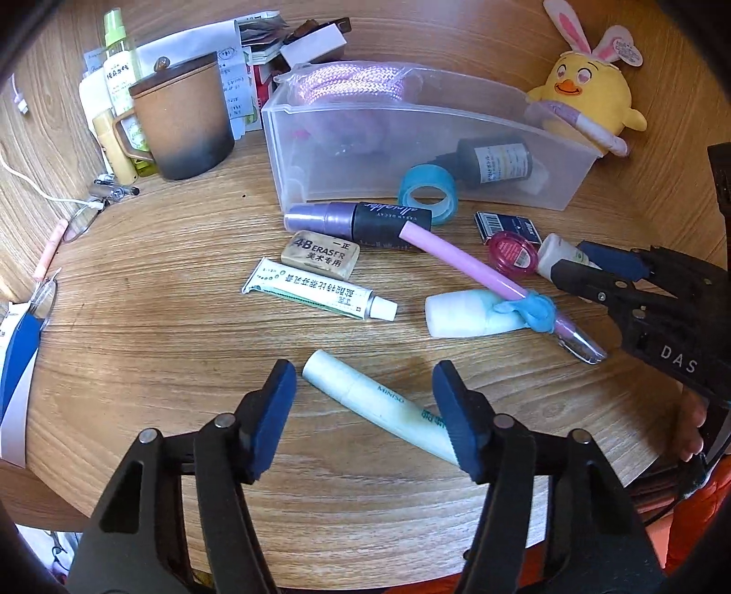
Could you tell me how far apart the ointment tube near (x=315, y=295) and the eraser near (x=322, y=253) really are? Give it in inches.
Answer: Roughly 1.1 in.
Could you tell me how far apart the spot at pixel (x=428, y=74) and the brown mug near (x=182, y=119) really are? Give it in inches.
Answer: Roughly 9.6 in.
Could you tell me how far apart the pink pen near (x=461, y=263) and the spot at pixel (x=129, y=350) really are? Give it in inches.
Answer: Roughly 7.7 in.
